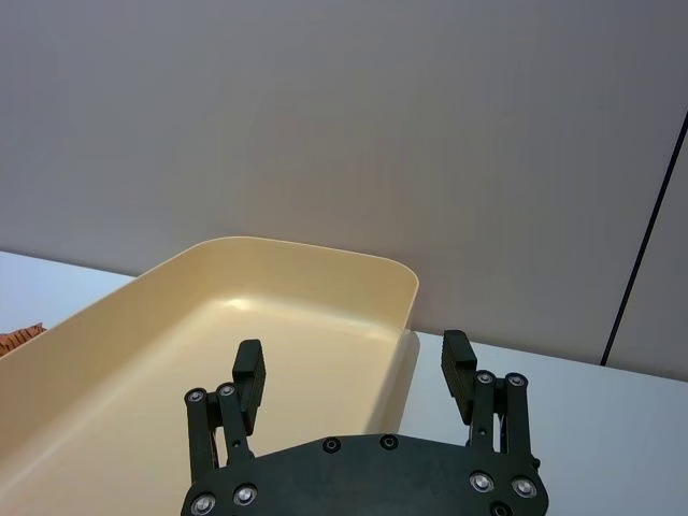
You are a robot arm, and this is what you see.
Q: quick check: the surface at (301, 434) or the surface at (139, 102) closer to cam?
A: Pretty sure it's the surface at (301, 434).
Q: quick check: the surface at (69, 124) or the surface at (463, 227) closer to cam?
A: Pretty sure it's the surface at (463, 227).
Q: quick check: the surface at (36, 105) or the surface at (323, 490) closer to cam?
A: Pretty sure it's the surface at (323, 490).
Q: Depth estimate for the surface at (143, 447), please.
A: Somewhere near 32.1 centimetres.
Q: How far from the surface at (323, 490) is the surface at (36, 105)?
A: About 57.5 centimetres apart.
